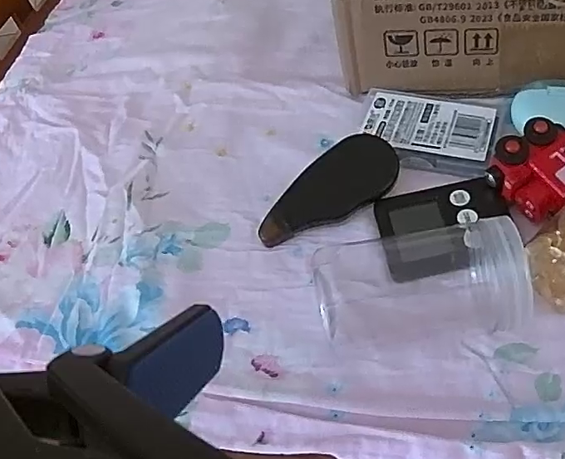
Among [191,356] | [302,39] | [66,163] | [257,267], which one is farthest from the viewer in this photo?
[302,39]

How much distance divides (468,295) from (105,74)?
0.319 m

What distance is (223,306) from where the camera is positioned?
31.2 centimetres

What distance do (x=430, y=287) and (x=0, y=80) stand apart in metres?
0.410

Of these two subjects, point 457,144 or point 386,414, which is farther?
point 457,144

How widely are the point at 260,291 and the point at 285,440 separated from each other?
81mm

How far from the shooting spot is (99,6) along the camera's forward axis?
525 millimetres

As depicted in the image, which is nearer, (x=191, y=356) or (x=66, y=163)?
(x=191, y=356)

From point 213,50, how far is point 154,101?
61mm

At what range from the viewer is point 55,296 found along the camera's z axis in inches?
13.18

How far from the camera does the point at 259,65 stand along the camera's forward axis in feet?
1.383

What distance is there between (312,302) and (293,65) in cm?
18.9

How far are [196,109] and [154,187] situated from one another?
2.69 inches

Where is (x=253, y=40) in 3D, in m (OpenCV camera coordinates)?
(-0.025, -0.137, 0.441)

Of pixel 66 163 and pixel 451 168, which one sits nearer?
pixel 451 168

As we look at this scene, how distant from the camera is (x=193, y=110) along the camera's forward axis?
0.405m

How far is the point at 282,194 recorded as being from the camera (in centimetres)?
32.9

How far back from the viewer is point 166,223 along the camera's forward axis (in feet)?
1.151

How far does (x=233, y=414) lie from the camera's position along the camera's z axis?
0.898 feet

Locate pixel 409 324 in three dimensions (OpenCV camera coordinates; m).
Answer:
(0.058, 0.045, 0.283)

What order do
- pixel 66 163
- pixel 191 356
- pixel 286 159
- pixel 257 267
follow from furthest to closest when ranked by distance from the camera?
1. pixel 66 163
2. pixel 286 159
3. pixel 257 267
4. pixel 191 356

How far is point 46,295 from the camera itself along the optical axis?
1.107 feet

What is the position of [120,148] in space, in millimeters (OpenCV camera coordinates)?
(-106, -49, 391)
